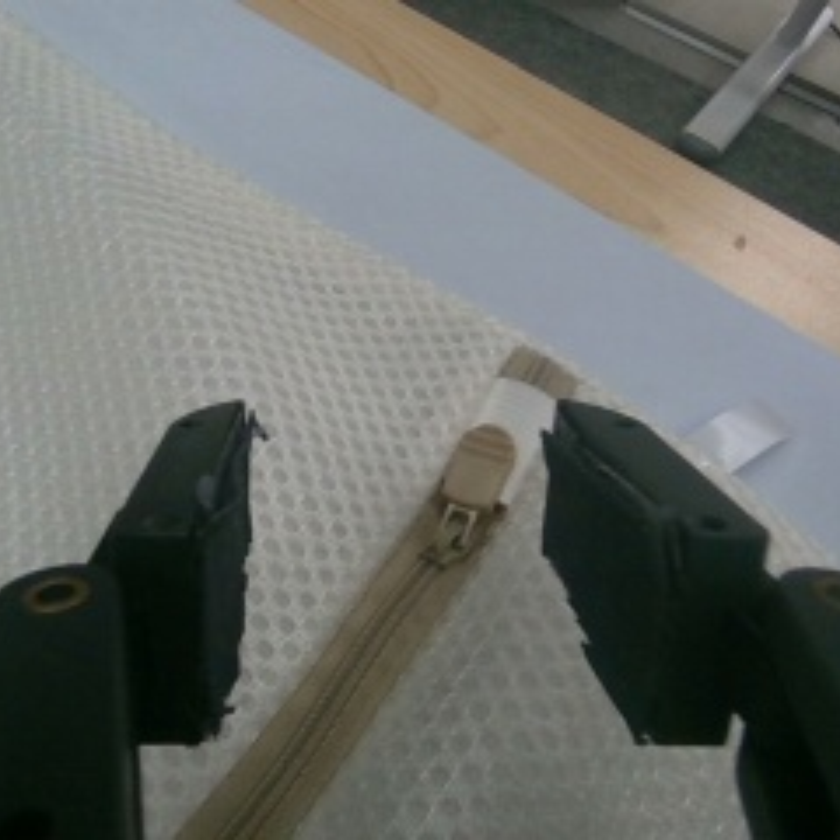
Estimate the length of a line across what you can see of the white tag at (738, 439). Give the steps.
Physical span ≈ 1.1 cm
Endpoints: (722, 414), (753, 461)
Apparent span = sqrt((753 - 722)^2 + (461 - 414)^2) = 56 px
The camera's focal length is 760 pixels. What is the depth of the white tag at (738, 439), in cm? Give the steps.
Distance = focal length * physical span / apparent span = 760 * 1.1 / 56 = 14.9 cm
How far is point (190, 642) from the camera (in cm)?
7.2
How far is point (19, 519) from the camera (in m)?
0.127
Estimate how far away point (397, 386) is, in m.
0.145
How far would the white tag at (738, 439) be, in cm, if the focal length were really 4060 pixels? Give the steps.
Distance = focal length * physical span / apparent span = 4060 * 1.1 / 56 = 79.8 cm
